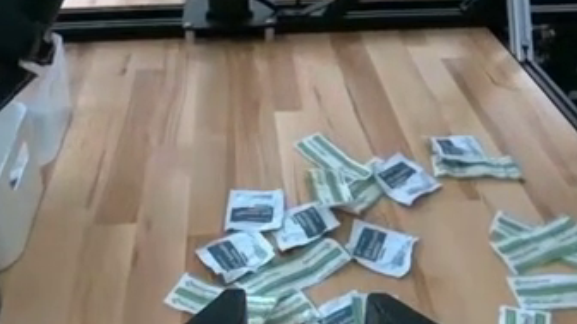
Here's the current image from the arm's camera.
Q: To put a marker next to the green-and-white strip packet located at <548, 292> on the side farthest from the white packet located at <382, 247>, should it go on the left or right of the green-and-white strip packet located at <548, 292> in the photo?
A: right
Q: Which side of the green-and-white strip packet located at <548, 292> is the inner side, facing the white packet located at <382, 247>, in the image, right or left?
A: left
